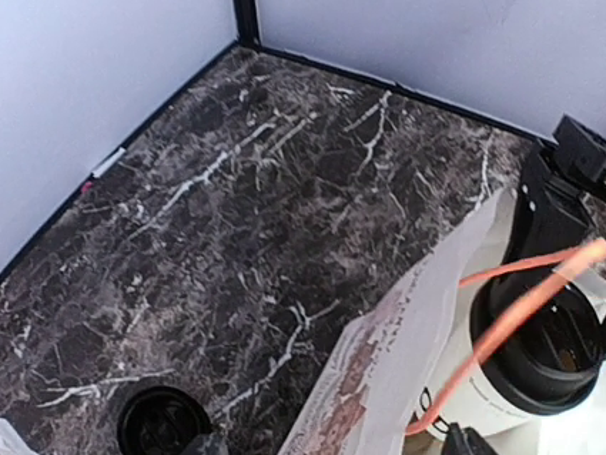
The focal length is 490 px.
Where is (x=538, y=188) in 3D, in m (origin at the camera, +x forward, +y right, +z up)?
(0.200, 0.104, 0.016)

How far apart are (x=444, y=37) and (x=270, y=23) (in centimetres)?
33.6

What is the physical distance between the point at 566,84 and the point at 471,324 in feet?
1.85

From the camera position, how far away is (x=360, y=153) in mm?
659

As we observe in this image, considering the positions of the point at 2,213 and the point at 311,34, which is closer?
the point at 2,213

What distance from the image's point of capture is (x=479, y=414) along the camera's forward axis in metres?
0.23

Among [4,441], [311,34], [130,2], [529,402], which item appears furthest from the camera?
[311,34]

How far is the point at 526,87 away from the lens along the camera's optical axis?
0.68 m

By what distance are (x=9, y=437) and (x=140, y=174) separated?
1.401 feet

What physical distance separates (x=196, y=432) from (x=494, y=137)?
550mm

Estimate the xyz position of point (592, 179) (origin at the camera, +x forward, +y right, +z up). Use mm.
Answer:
(173, 117, 18)

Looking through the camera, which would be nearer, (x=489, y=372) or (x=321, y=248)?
(x=489, y=372)

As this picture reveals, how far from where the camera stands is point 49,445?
44.6 centimetres

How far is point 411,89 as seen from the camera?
0.80 metres

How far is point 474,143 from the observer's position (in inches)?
25.98

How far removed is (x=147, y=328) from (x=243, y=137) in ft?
1.01

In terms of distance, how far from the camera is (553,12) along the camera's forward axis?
56.1 centimetres

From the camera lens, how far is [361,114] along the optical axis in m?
0.70

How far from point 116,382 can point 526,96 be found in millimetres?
694

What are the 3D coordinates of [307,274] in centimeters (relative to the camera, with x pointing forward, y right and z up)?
(55.6, 0.5, -5.3)

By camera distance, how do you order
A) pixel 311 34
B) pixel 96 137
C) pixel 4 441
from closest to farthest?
pixel 4 441 → pixel 96 137 → pixel 311 34

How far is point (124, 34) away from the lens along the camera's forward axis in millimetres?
636
